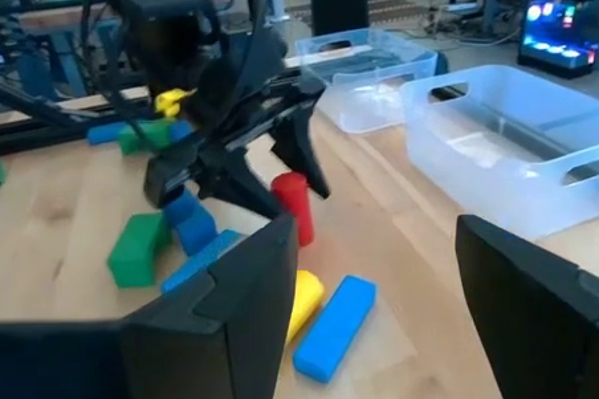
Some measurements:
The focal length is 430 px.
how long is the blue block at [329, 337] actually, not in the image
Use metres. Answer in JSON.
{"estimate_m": 0.077}
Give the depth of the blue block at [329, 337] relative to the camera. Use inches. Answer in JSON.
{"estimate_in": 10.7}
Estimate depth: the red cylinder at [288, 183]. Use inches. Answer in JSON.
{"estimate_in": 13.6}
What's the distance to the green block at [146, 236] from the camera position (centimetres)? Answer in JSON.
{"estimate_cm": 35.4}
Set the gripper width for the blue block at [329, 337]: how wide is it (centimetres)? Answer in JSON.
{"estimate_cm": 2.6}
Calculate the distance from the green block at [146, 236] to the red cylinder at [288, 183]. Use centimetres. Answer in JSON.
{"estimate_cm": 12.7}
